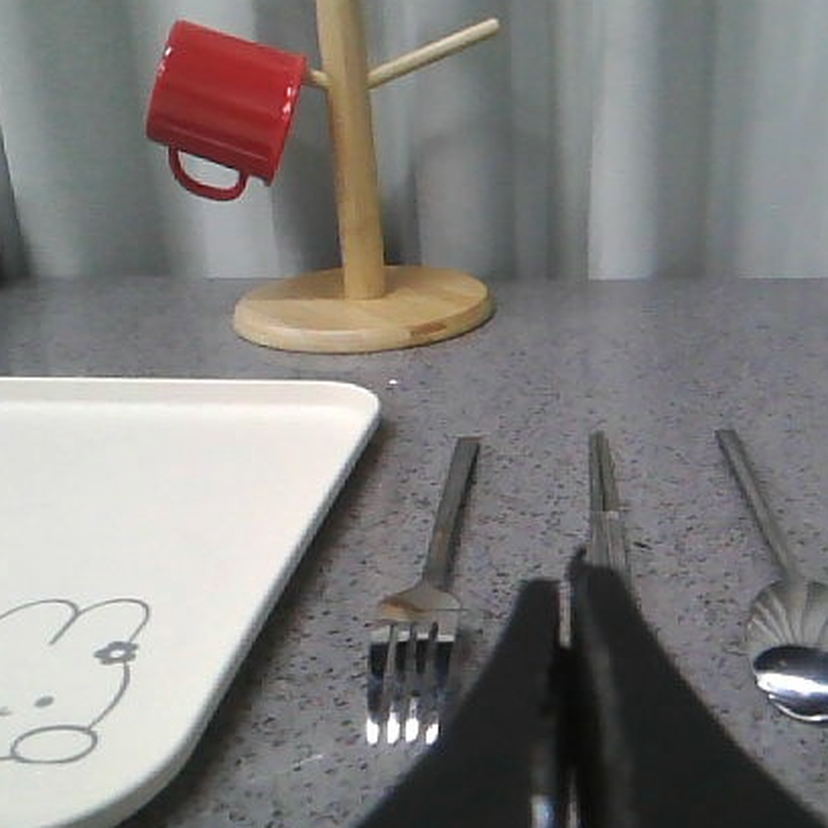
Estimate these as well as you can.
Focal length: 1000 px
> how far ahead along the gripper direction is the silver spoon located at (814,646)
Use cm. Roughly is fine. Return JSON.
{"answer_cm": 13}
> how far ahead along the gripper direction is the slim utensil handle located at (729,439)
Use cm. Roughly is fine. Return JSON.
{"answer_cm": 29}
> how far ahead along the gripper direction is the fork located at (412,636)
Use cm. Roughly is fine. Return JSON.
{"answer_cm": 13}
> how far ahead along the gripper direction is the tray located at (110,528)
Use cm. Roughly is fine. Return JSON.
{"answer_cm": 21}
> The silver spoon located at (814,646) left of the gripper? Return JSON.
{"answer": false}
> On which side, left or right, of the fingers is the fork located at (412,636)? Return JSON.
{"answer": "left"}
